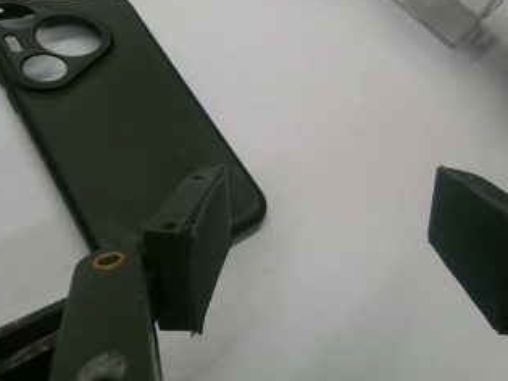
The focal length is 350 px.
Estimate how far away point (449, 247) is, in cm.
9.8
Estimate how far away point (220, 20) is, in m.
0.24
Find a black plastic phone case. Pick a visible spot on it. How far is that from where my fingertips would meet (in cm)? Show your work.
Where the fingertips would meet: pixel (327, 207), depth ≈ 11.2 cm
Black plastic phone case: pixel (123, 129), depth ≈ 16.4 cm
Forward = object depth - fingertip depth = 16.4 - 11.2 = 5.2 cm
Right of the fingertips ≈ -9.1 cm
Down from the fingertips ≈ -3.3 cm
Distance = √(forward² + right² + down²) = √(5.2² + (-9.1)² + (-3.3)²) = 11.0 cm
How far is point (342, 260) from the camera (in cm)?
18.1
